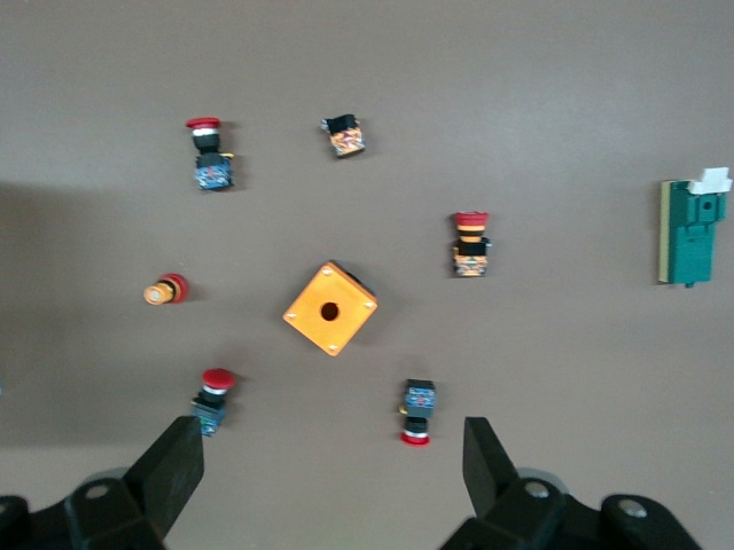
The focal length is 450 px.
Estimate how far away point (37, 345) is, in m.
0.564
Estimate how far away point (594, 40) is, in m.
0.496
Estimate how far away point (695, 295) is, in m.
0.544
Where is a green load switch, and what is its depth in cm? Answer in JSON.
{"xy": [692, 205], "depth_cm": 48.7}
